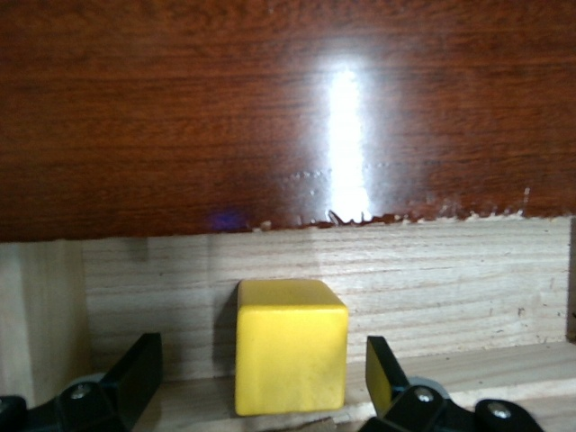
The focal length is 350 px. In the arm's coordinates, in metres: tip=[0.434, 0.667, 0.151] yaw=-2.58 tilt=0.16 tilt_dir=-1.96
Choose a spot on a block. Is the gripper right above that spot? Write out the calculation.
Block: pixel (292, 319)
Going straight down, the gripper lands at: (267, 344)
Gap right in the image ≈ 0.010 m
Gap up in the image ≈ 0.015 m
Image right, in the arm's axes = (cos(yaw), sin(yaw)) = (cos(-2.58), sin(-2.58)) = (-0.846, -0.533)
Image up, in the arm's axes = (-sin(yaw), cos(yaw)) = (0.533, -0.846)
Move = gap right × image right + gap up × image up = 0.010 × (-0.846, -0.533) + 0.015 × (0.533, -0.846) = (0.000, -0.018) m
Target = tip + move = (0.434, 0.667) + (0.000, -0.018) = (0.434, 0.649) m
Length of the move = √(0.000² + (-0.018)²) = 0.018 m
Lined up (within 0.02 m)? 0.018 < 0.02, so yes
